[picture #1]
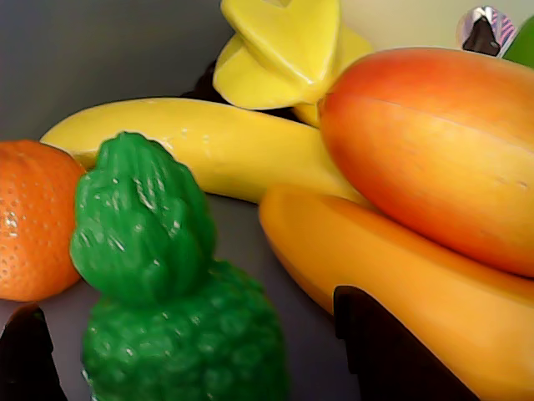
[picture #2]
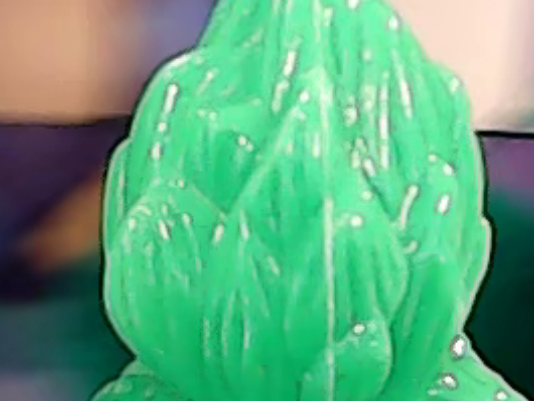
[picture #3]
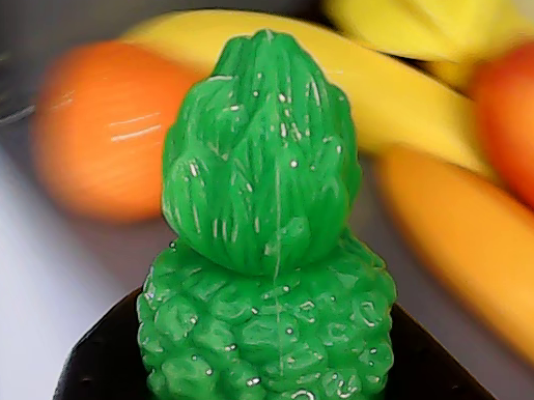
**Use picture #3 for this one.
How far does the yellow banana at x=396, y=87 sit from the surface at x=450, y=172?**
About 4.1 cm

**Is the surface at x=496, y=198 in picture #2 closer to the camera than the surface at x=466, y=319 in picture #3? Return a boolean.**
False

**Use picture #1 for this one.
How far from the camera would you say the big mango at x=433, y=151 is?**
About 12.7 cm

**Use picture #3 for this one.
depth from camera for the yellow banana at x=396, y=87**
About 22.7 cm

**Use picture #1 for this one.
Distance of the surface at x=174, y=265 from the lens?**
About 9.0 cm

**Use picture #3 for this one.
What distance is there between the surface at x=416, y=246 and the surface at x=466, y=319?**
About 2.6 cm

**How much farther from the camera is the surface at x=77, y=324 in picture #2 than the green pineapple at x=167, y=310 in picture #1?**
26.1 cm

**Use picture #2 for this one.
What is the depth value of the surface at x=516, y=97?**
About 31.7 cm

